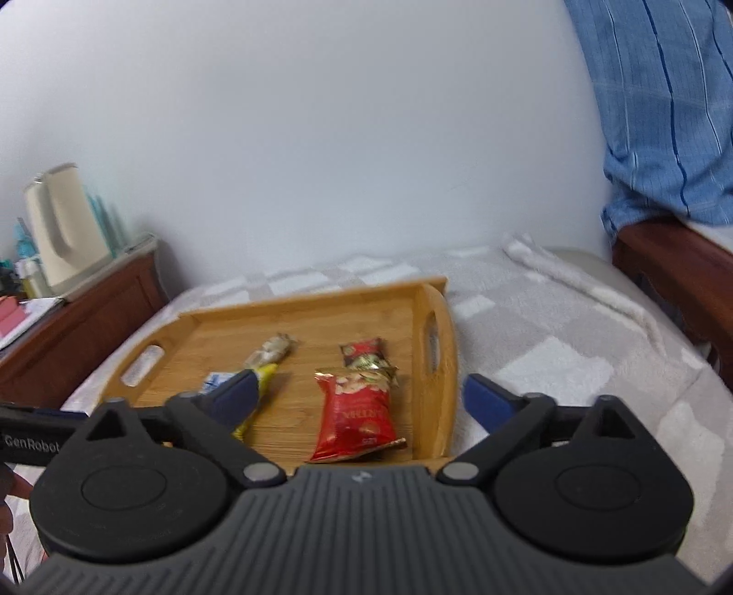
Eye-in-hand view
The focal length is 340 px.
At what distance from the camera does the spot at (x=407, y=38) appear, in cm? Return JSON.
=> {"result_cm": 44.7}
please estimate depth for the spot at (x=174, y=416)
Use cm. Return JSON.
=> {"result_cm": 7.4}
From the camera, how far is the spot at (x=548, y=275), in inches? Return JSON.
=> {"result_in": 16.1}
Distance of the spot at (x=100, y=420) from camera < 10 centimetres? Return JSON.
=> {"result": true}
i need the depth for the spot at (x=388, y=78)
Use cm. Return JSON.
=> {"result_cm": 49.0}
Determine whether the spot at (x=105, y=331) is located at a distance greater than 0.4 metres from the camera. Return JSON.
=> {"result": true}
